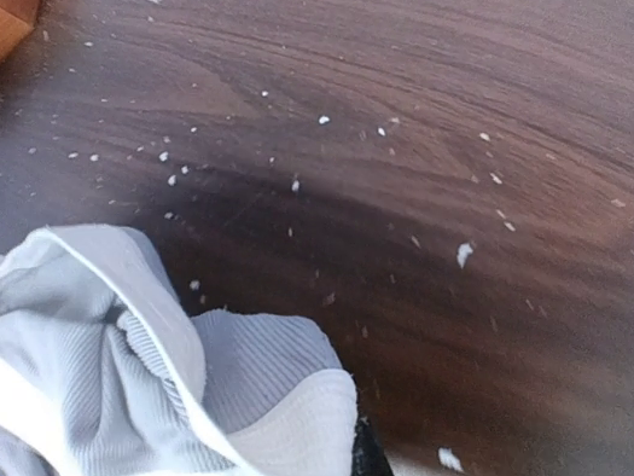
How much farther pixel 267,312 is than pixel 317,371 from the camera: 1 inch.
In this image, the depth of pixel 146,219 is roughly 6 inches.
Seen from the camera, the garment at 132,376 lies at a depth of 5 inches.
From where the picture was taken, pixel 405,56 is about 5 inches away.
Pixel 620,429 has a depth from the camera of 4 inches.
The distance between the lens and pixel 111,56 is 7 inches.
